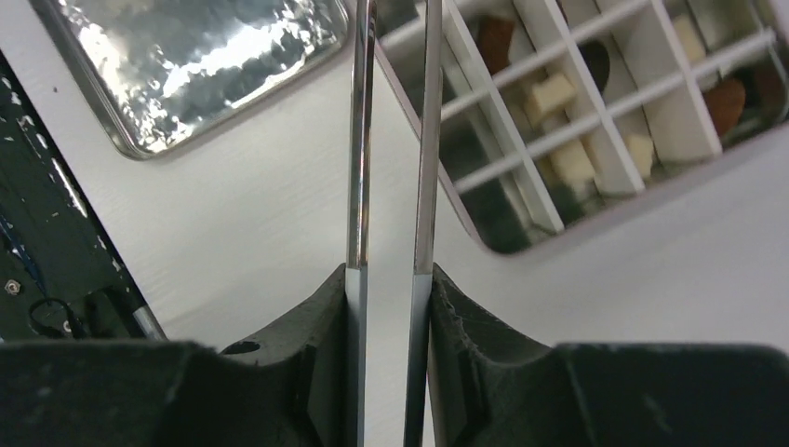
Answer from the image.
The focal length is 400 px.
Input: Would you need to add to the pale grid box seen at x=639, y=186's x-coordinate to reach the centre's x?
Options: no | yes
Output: no
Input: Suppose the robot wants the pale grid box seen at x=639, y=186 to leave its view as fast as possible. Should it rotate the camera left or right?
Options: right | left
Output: left
